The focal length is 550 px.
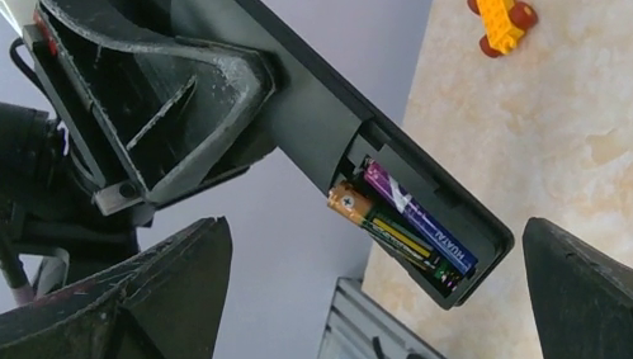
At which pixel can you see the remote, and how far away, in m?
(307, 118), 0.177 m

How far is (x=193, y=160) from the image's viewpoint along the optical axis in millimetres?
205

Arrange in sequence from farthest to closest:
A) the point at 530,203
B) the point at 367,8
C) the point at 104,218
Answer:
1. the point at 367,8
2. the point at 530,203
3. the point at 104,218

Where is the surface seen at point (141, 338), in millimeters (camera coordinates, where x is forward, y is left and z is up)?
(100, 30, -27)

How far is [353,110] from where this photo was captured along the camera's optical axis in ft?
0.54

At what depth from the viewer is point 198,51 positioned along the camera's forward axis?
188 mm

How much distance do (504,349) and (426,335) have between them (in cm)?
12.0

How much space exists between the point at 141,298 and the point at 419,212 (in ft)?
0.27

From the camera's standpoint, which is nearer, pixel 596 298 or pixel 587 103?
pixel 596 298

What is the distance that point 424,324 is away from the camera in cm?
60.7

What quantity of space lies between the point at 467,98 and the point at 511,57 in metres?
0.07

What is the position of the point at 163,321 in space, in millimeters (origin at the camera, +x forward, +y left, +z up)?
(109, 28, -26)

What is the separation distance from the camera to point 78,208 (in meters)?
0.31

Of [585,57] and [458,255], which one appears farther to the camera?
[585,57]

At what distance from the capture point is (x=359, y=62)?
74.7cm

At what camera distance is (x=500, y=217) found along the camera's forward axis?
0.52 meters

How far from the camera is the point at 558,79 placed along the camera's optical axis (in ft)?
1.58
